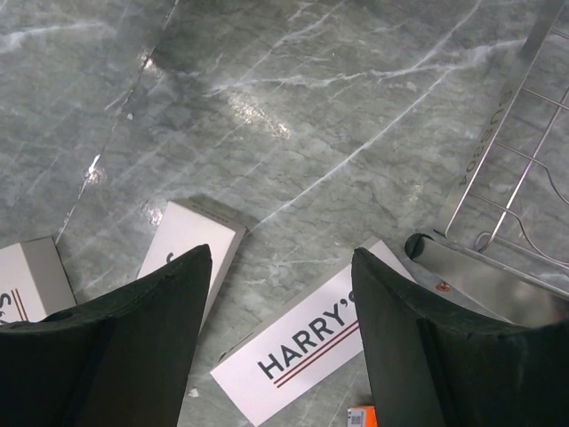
Q1. Does point (x=352, y=115) appear deeper in the image than point (x=162, y=408)?
A1. Yes

Q2. Could you estimate how far point (x=13, y=155) is from the camera? I need it in centimetres. Leave out the unit.
A2. 30.4

Q3. Where along the depth axis is point (x=203, y=98), counting from the camera? I need it in centimetres. Leave out the unit.
A3. 28.5

Q4. Which would the camera see as farther away: point (x=148, y=320) or point (x=219, y=140)?
A4. point (x=219, y=140)

